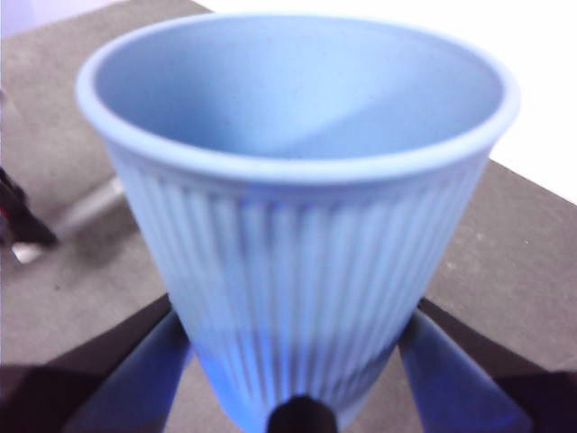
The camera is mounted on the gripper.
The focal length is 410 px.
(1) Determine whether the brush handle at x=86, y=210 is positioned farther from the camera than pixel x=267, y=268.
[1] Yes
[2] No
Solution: [1] Yes
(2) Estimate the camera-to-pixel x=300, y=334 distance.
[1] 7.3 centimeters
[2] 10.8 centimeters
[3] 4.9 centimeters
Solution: [1] 7.3 centimeters
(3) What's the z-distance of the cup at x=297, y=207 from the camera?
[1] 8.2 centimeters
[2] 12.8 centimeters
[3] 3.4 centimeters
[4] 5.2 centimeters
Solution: [4] 5.2 centimeters
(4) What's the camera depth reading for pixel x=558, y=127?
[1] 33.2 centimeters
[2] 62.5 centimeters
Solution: [2] 62.5 centimeters
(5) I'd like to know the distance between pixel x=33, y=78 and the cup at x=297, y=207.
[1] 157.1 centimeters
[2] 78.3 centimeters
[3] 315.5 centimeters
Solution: [2] 78.3 centimeters
